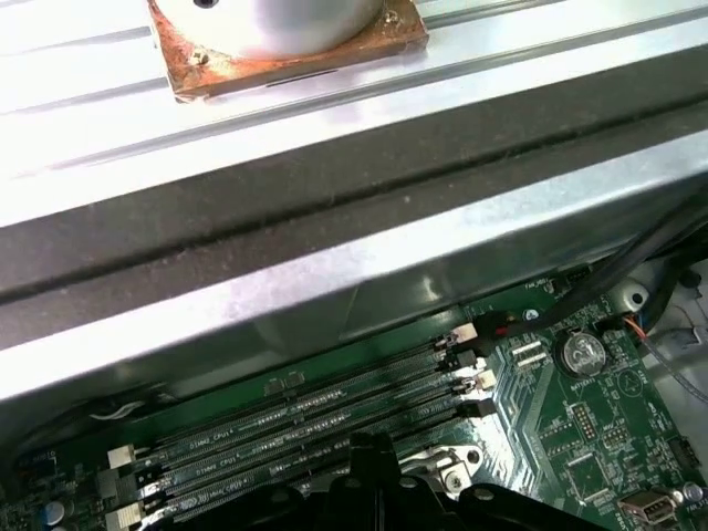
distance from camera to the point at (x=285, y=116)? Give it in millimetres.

255 millimetres

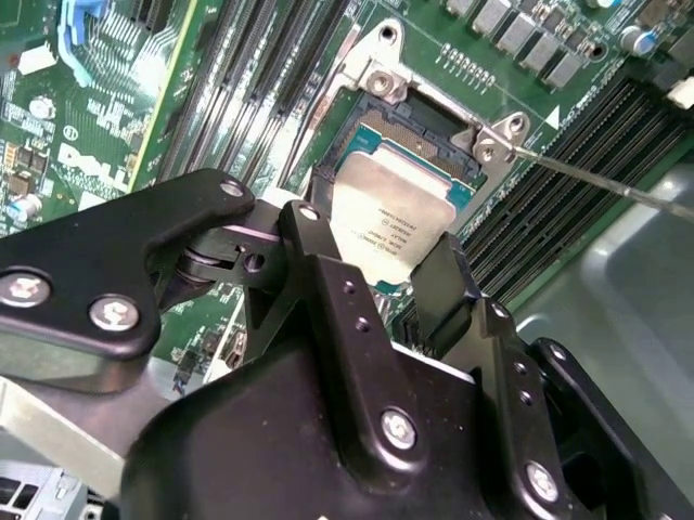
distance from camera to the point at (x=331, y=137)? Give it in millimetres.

156 millimetres

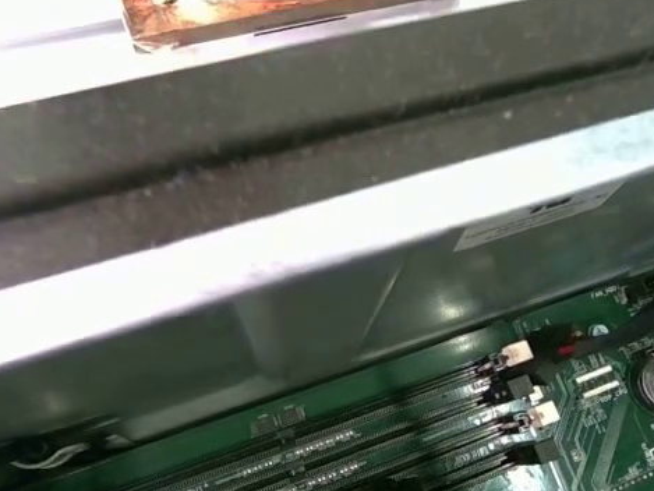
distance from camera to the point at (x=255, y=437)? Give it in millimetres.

175 millimetres

